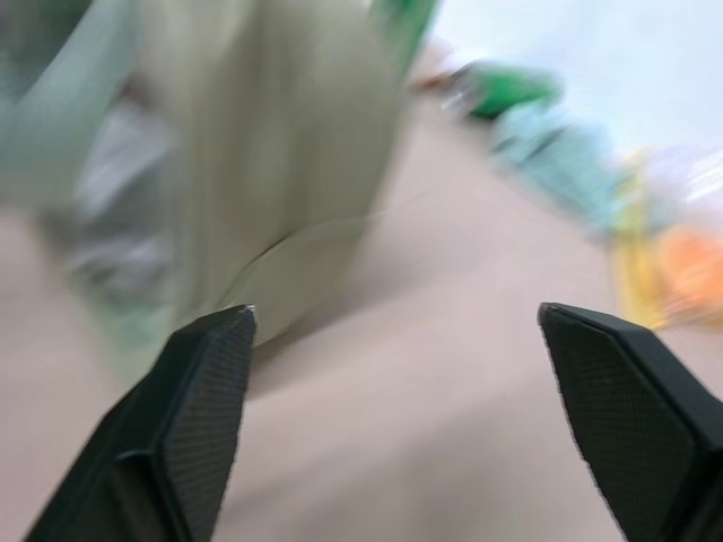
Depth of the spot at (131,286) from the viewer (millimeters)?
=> 208 millimeters
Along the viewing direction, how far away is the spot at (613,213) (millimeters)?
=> 415 millimeters
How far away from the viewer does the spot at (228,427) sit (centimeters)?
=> 8.0 centimeters
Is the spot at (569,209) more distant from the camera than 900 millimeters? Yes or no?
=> No
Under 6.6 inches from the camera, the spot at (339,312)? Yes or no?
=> No
